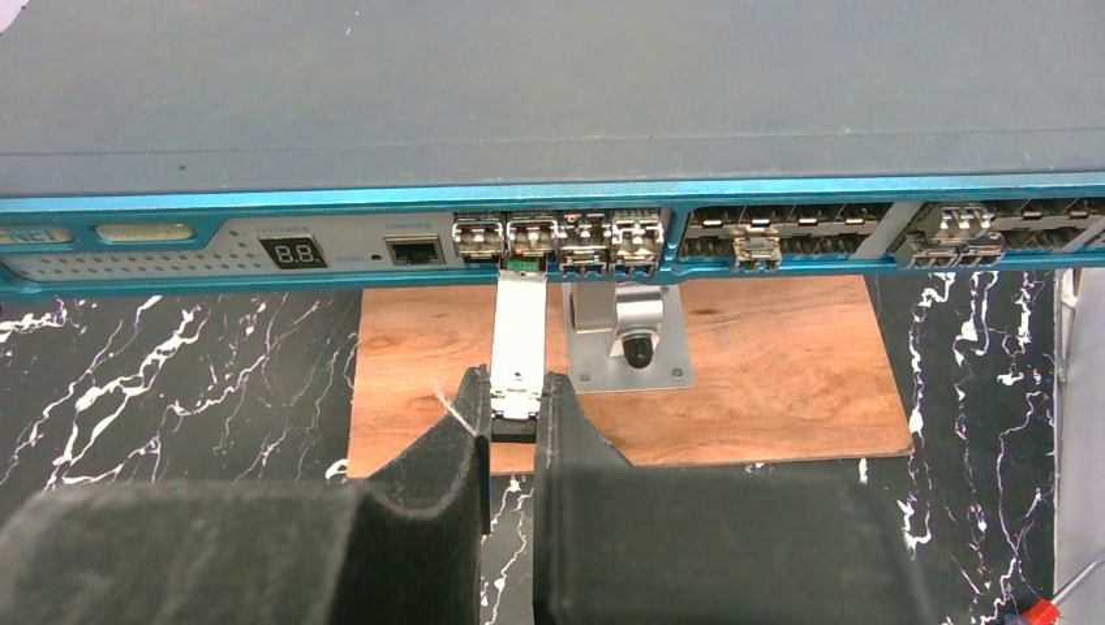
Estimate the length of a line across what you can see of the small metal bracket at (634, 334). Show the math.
Real size ≈ 9.7 cm
Edge pixels: (568, 339), (685, 331)
Size in pixels = √((685 − 568)² + (339 − 331)²) = 117 px
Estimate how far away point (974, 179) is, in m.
0.15
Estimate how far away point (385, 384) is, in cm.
44.7
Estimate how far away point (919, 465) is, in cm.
44.5
